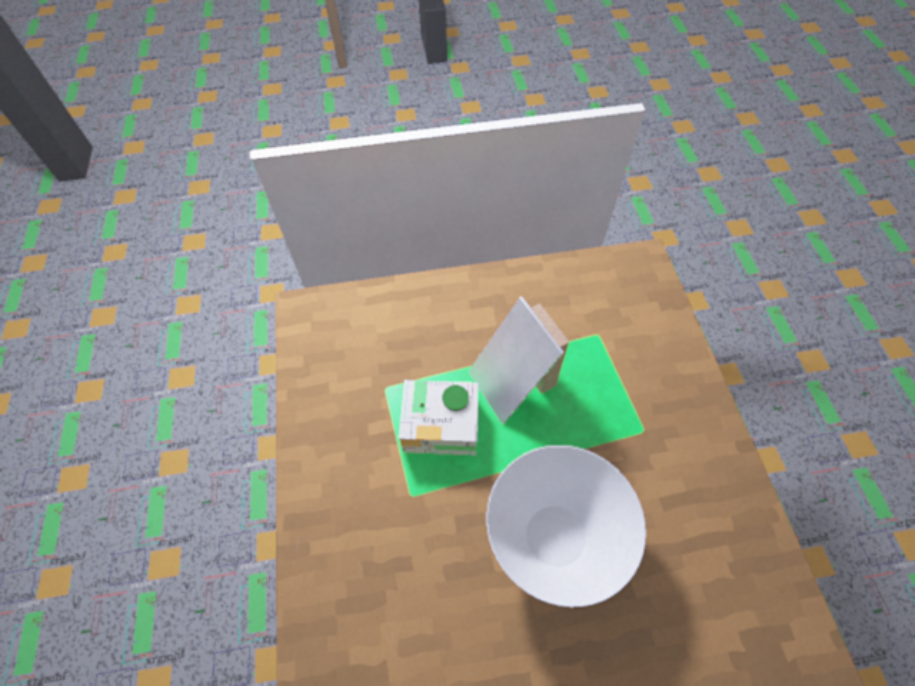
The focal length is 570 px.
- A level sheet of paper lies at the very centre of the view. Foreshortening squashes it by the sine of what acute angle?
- 59 deg
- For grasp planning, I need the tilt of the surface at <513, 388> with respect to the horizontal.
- 60 deg
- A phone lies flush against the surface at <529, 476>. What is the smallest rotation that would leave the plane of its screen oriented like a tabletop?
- 57 deg
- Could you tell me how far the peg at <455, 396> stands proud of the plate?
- 0.7 centimetres
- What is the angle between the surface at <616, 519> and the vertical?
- 33 deg
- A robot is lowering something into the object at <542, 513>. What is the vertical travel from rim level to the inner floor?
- 9.8 centimetres
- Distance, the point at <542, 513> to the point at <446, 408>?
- 22.2 centimetres
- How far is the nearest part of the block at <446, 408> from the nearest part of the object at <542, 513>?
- 7.8 centimetres
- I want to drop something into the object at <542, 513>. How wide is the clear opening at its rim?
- 21.5 centimetres
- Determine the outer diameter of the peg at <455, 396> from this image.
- 4.4 centimetres
